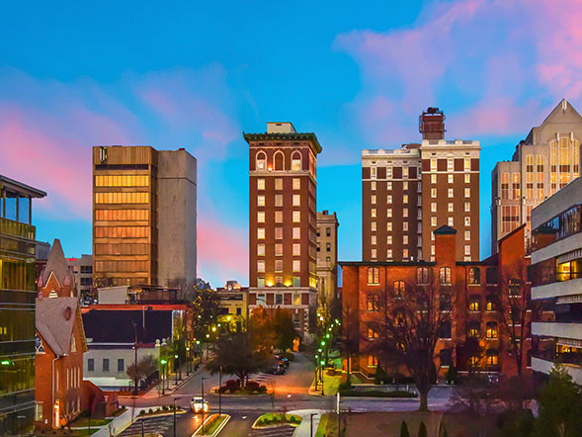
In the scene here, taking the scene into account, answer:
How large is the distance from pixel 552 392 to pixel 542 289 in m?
16.5

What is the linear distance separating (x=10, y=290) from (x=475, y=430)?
38285mm

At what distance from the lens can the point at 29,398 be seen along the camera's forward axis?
5964 centimetres

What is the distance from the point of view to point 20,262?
59701 mm

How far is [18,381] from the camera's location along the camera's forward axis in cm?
5825

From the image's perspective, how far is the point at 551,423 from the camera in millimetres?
59994

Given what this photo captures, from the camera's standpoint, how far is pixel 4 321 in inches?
2251

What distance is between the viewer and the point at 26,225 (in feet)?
199

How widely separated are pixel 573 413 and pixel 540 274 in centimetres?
2010

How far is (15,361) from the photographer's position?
191ft

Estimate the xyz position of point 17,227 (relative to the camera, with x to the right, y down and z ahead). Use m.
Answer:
(-16.89, 0.61, 59.39)

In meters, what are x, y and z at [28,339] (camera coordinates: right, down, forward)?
(-16.61, 7.69, 60.44)

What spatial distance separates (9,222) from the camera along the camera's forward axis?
5835cm

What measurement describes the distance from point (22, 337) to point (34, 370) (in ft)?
9.20

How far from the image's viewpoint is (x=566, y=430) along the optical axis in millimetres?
59761

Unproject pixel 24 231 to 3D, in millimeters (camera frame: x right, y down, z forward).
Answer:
(-16706, 870, 60247)

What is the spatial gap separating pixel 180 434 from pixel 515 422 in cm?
3002
